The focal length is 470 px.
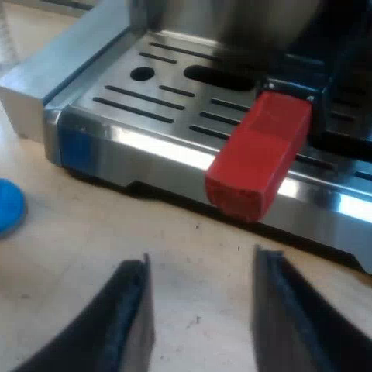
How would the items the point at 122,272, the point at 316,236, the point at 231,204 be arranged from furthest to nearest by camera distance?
the point at 316,236 > the point at 231,204 > the point at 122,272

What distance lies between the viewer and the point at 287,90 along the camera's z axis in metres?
0.195

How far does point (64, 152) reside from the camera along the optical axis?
1.182 ft

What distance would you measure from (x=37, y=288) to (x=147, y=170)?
4.18 inches

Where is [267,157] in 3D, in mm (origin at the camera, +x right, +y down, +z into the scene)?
(29, -10, 169)

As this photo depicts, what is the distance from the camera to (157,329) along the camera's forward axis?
285 millimetres

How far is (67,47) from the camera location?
42.3 cm

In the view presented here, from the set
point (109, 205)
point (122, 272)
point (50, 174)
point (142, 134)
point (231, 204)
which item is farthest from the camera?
point (50, 174)

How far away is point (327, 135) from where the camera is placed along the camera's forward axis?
30.5 centimetres

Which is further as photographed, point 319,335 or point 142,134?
point 142,134

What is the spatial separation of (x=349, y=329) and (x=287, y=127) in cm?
10.5

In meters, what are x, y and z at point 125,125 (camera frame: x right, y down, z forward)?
(-0.042, -0.042, 0.332)

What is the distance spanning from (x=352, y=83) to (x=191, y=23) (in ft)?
0.457

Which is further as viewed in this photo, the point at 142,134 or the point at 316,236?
the point at 142,134

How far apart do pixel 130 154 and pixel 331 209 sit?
13.9 centimetres

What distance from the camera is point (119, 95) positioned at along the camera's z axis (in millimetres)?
357

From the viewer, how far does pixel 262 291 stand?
0.120 meters

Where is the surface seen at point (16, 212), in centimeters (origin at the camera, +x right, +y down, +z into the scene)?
(-12.1, 1.9, 34.3)

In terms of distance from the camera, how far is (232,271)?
1.006 feet

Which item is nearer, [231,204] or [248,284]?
[231,204]

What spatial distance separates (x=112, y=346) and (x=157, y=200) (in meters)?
0.272

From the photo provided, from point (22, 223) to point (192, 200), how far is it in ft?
0.417

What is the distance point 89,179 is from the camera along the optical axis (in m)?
0.380
